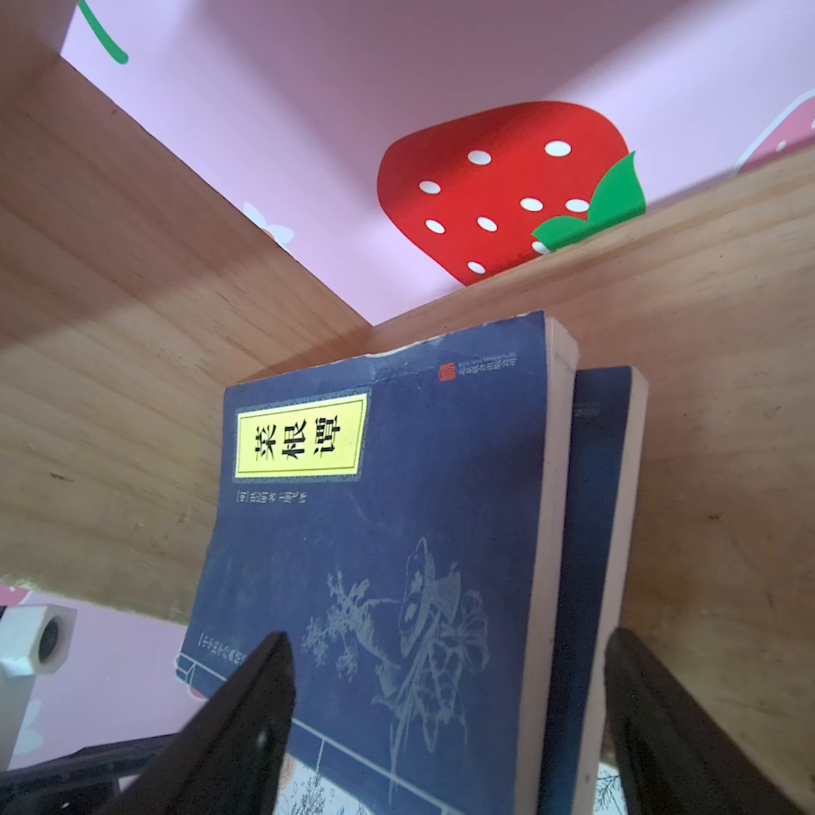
> Hooking the navy book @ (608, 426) and towing it leftward across the picture would take it which way, toward the centre or away from the centre?
[1] toward the centre [2] away from the centre
1
> Which thirds line would the navy book have to cross the centre of the frame to reach: right or left?
[1] right [2] left
2
